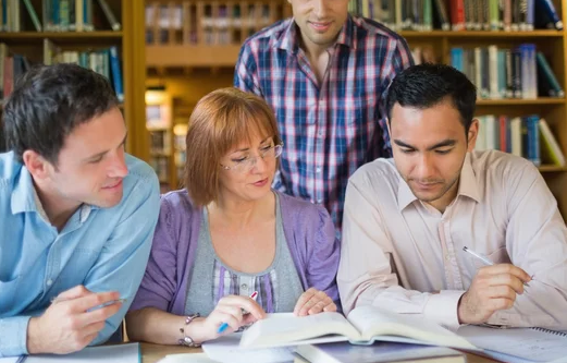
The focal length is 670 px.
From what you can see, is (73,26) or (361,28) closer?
(361,28)

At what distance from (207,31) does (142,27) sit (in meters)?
5.05

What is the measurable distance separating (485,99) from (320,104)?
2.10 metres

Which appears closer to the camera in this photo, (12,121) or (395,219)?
(12,121)

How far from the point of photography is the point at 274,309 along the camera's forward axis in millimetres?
1682

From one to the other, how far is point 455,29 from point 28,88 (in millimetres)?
3208

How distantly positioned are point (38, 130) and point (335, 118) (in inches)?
47.9

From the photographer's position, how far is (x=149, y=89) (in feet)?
28.8

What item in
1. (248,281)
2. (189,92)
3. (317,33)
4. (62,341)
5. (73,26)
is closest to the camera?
(62,341)

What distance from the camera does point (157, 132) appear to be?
28.6 ft

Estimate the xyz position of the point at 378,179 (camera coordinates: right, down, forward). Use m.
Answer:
(0.26, -0.01, 1.86)

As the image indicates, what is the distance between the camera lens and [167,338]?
4.84ft

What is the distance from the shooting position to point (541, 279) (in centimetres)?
162

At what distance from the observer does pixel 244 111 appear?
5.55 feet

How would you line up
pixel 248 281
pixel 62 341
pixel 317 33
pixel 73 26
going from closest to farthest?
1. pixel 62 341
2. pixel 248 281
3. pixel 317 33
4. pixel 73 26

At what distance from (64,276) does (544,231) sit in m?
1.15

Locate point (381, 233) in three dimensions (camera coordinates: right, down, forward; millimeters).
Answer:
(259, 138, 1775)

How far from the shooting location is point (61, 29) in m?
3.77

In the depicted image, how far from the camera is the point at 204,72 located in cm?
879

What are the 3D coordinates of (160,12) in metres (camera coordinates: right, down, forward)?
(-1.63, -2.24, 8.79)

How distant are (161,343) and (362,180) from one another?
28.2 inches

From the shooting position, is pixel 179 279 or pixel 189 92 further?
pixel 189 92

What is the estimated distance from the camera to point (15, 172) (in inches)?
55.4
